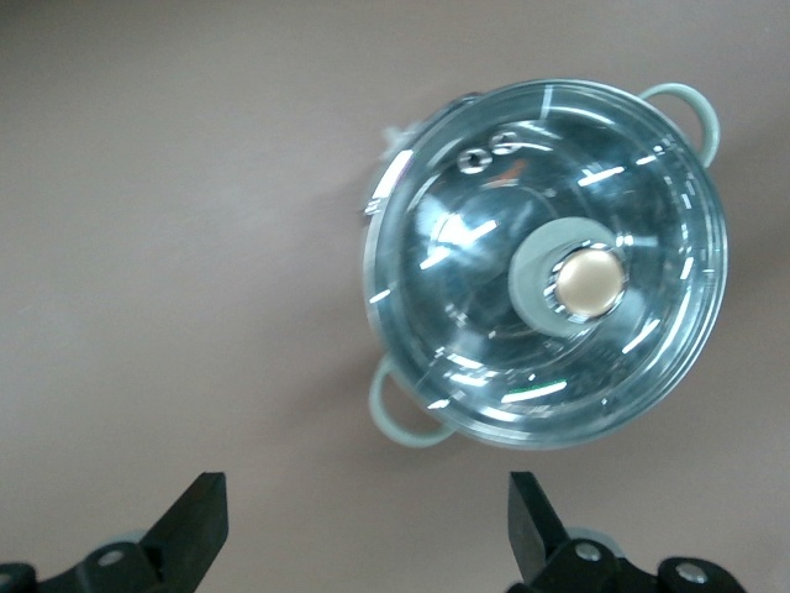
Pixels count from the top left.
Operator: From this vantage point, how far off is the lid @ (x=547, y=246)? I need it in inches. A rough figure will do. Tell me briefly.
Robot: The z-distance from the camera to the lid @ (x=547, y=246) is 11 inches.
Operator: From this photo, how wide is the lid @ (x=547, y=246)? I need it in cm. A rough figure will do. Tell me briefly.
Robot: The breadth of the lid @ (x=547, y=246) is about 23 centimeters.
